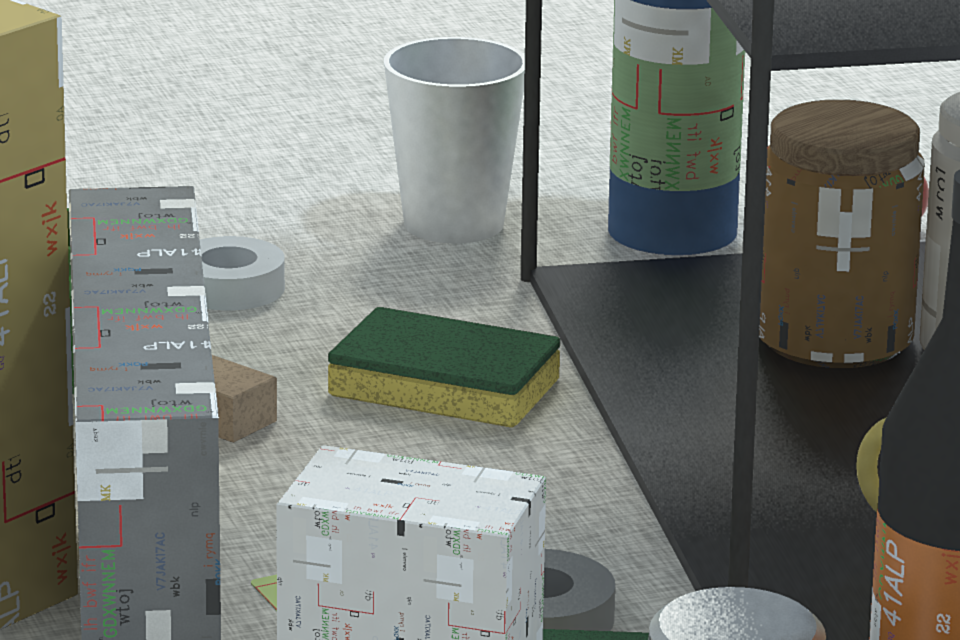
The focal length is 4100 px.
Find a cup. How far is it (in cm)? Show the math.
Position in the image: (454, 133)
Edges: (454, 37), (454, 242)
Size in pixels = 242 - 37 = 205 px
Physical size ≈ 12.3 cm
Depth = focal length · physical size / size in pixels = 4100 · 12.3 / 205 = 246.0 cm
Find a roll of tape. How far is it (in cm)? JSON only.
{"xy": [241, 272], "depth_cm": 228.6}
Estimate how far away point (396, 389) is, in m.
2.164
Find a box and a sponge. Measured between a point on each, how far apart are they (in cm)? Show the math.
Box: at (144, 417), depth ≈ 172.2 cm
Sponge: at (444, 366), depth ≈ 215.8 cm
Offset in the image plane ≈ 12.3 cm
Depth offset = 215.8 - 172.2 = 43.6 cm
Distance = √(offset in the image plane² + depth offset²) = √(12.3² + 43.6²) = 45.3 cm
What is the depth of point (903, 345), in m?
2.214
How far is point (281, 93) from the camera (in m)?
2.602
